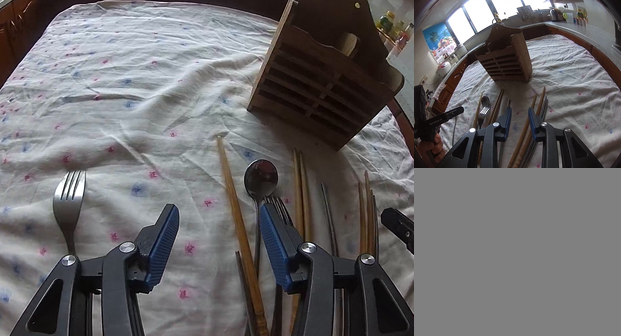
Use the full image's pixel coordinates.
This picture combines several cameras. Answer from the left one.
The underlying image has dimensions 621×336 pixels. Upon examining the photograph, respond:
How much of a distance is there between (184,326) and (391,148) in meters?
0.430

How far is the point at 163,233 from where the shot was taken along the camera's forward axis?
91 mm

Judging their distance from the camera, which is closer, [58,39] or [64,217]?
[64,217]

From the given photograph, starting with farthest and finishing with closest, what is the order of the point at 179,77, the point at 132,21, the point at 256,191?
the point at 132,21 → the point at 179,77 → the point at 256,191

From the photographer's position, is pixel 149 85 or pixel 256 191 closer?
pixel 256 191

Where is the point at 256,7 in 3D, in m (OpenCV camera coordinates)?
(0.269, -0.896, 0.886)

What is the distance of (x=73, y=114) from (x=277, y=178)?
0.218 m

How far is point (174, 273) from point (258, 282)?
0.068 m

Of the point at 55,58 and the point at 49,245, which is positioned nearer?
the point at 49,245

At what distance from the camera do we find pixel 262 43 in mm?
343

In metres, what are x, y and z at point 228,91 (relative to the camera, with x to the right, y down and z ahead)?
(0.026, -0.095, 0.246)

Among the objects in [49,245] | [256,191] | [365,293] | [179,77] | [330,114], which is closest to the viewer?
[365,293]

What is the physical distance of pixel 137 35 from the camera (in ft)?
0.911

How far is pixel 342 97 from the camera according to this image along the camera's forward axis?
180 millimetres

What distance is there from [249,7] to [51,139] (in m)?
1.193

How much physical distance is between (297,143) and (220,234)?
0.471 ft

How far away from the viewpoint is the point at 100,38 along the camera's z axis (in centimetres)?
26.0

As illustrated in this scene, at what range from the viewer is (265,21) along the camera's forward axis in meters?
0.381

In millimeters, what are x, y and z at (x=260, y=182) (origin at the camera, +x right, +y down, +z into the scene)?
(49, 13, 184)

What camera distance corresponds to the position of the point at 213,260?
5.92 inches

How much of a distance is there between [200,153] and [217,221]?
0.065m

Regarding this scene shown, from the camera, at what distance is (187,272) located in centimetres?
14.2

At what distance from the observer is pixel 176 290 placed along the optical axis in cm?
13.4
